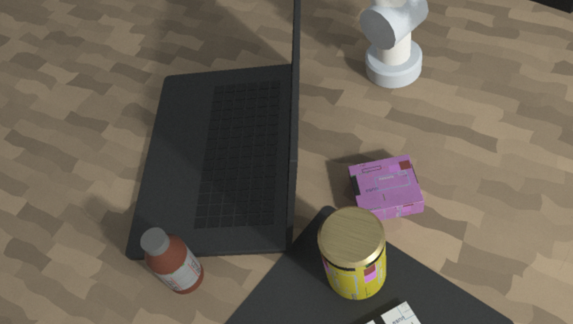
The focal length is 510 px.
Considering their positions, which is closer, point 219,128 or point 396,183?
point 396,183

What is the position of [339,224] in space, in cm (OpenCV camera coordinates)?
(5.9, 6.9, 56.0)

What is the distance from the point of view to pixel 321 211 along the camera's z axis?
69.8 cm

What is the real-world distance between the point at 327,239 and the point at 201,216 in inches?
9.00

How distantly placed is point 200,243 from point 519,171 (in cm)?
44.3

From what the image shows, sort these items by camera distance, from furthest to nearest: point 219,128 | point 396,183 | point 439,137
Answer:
1. point 219,128
2. point 439,137
3. point 396,183

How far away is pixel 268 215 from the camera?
2.278ft

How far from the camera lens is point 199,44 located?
3.071ft

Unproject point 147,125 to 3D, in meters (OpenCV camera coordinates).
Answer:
(-0.230, -0.060, 0.844)

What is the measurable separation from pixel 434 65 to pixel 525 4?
0.208 meters

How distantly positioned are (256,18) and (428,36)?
1.045 feet

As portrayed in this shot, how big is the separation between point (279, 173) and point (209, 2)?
1.475ft

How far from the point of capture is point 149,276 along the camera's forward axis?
0.689 metres

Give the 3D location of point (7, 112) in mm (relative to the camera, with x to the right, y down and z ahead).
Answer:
(-498, -88, 919)

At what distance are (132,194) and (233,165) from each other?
160 millimetres

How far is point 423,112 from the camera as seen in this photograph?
0.764m

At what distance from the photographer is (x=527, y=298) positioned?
0.588 m

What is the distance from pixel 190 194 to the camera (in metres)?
0.737

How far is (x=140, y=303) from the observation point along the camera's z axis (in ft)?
2.195

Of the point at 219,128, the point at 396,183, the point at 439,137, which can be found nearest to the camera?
the point at 396,183

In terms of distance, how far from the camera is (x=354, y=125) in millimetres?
772

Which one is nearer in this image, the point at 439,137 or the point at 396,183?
the point at 396,183
